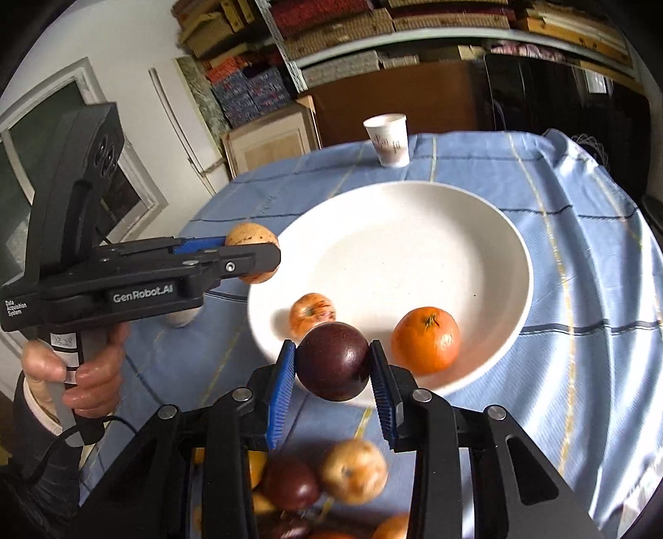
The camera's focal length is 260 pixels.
which of the point at (x=478, y=379) and the point at (x=140, y=234) does the camera see from farther away point at (x=140, y=234)
What's the length of the vector from the dark plum at pixel (x=332, y=360) to the point at (x=478, y=379) (m)? No need to be exact. 0.12
How far is the point at (x=404, y=251) away from the point at (x=452, y=222) (m)? No need to be exact. 0.06
Which is the far one, the dark plum at pixel (x=332, y=360) or the point at (x=141, y=416)? point at (x=141, y=416)
how far away is the point at (x=395, y=338) from the camera in this shot
[m] No need to be exact. 0.16
